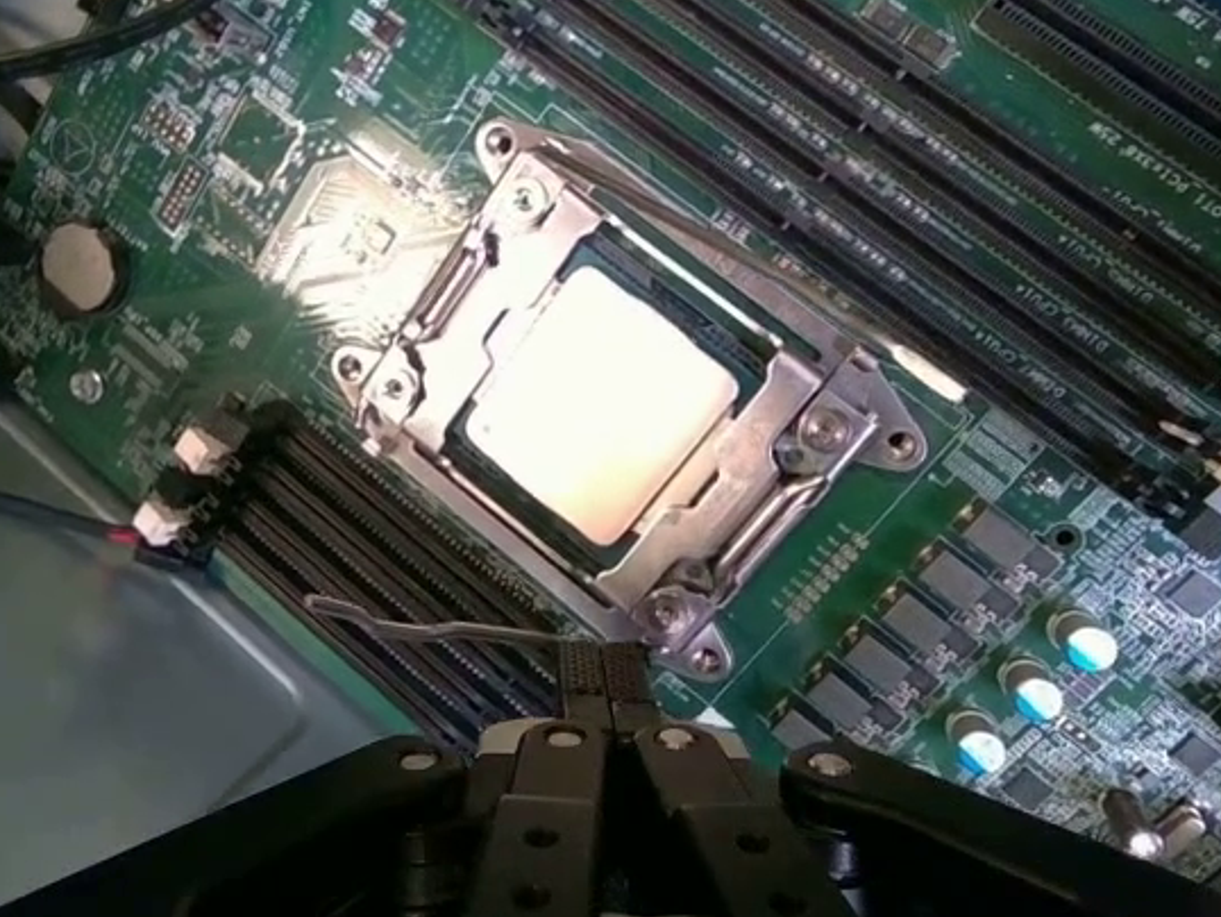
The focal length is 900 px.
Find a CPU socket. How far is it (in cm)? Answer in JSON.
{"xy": [616, 411], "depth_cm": 16.6}
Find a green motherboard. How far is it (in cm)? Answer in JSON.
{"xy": [187, 144], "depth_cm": 19.3}
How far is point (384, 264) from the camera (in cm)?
18.4
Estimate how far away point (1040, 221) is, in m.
0.15
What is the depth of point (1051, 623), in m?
0.16
